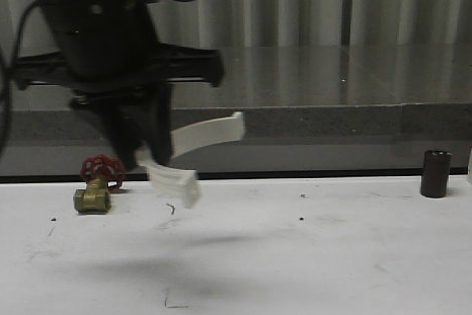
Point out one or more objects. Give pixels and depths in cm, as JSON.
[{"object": "dark brown pipe coupling", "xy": [437, 163], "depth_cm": 57.4}, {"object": "brass valve red handwheel", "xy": [102, 174], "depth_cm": 59.8}]
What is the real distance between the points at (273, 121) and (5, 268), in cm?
34.0
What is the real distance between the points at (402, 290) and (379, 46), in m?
1.004
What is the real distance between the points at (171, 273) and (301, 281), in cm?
11.7
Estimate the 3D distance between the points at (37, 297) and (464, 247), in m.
0.394
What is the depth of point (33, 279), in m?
0.444
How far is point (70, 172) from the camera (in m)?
0.668
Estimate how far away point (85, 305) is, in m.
0.408
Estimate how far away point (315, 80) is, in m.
1.273
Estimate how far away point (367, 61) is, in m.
1.249
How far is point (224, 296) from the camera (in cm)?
41.8
